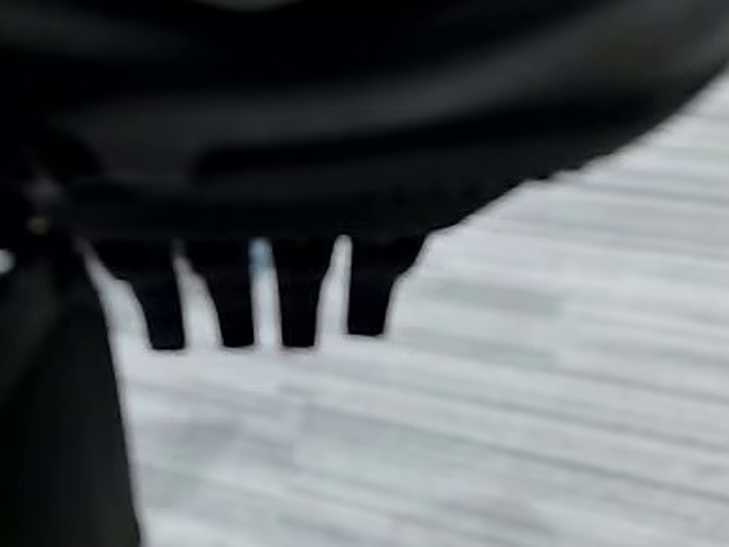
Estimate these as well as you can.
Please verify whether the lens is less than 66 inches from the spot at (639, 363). Yes
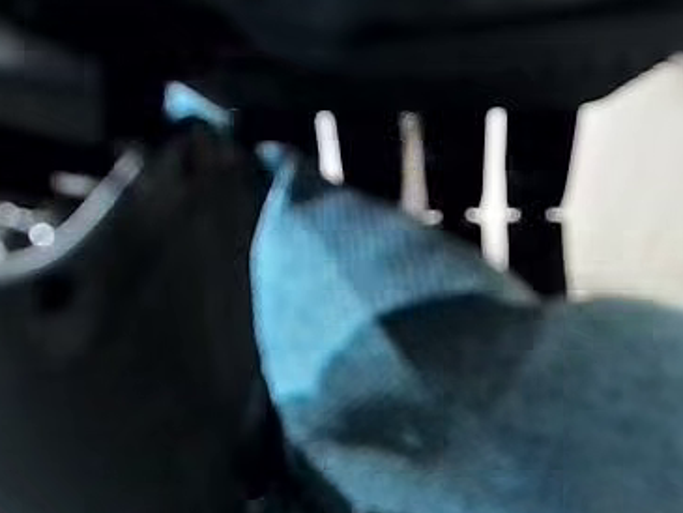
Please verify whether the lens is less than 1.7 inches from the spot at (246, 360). No
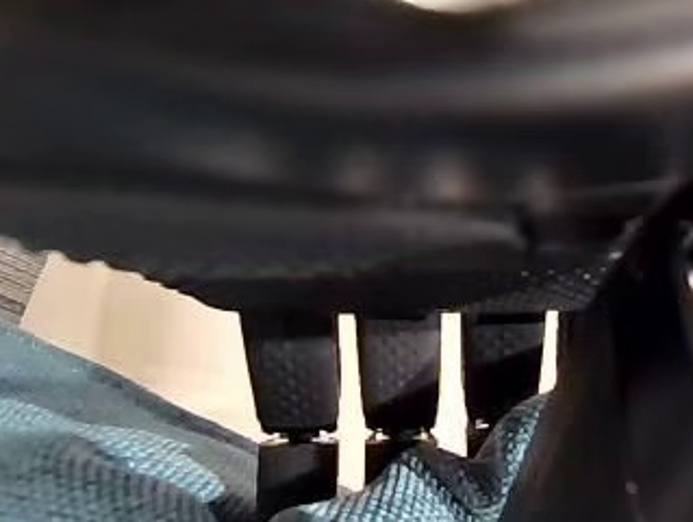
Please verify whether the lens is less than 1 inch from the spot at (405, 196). No
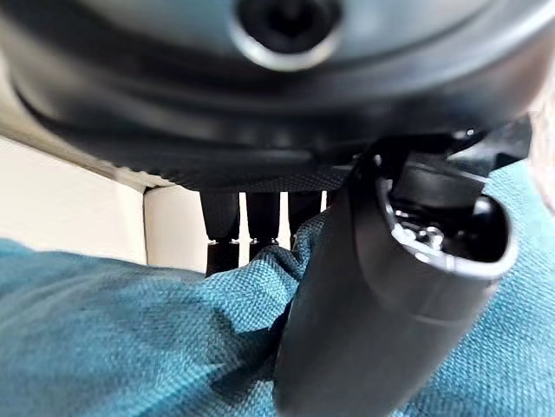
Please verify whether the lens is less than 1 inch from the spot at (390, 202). No
